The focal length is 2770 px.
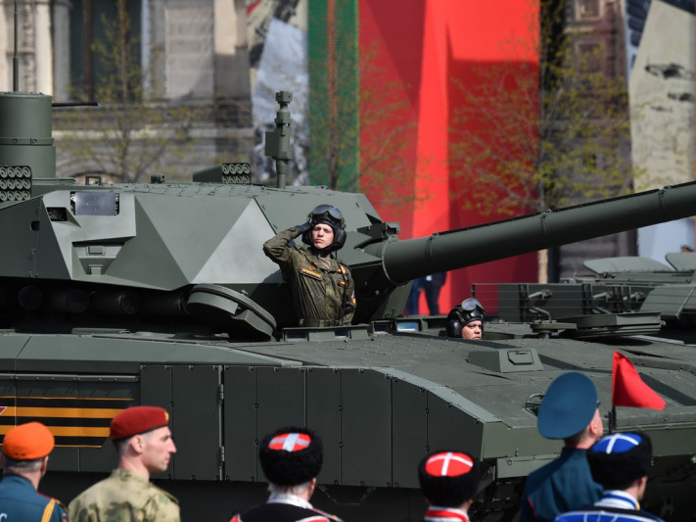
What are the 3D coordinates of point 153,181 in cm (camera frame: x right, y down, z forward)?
(-193, -79, 2751)

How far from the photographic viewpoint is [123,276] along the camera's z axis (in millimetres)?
23150

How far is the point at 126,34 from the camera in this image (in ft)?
213

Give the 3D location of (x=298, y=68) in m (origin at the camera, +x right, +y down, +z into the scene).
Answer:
(-1.14, -4.40, 63.31)

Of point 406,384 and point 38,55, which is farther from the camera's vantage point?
point 38,55

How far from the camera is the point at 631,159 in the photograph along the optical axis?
6315cm

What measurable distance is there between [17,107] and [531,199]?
36428 millimetres

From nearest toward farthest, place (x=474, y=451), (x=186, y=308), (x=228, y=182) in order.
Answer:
(x=474, y=451), (x=186, y=308), (x=228, y=182)

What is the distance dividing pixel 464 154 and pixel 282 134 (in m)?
36.7

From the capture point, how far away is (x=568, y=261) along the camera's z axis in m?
64.6

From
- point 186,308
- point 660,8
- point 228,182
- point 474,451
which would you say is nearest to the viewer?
point 474,451

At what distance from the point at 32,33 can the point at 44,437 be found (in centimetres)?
5185

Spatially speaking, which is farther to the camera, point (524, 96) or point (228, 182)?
point (524, 96)

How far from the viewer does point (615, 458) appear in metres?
12.1

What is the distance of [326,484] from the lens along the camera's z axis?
20406 millimetres

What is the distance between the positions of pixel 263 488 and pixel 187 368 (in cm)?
108

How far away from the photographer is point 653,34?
203 ft

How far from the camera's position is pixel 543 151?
62015mm

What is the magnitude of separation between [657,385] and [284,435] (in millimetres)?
9700

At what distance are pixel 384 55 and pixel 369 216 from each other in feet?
120

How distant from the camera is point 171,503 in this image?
13.1 metres

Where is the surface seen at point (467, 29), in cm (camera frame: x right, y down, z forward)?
(274, -529, 6354)

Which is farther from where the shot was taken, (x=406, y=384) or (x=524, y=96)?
(x=524, y=96)
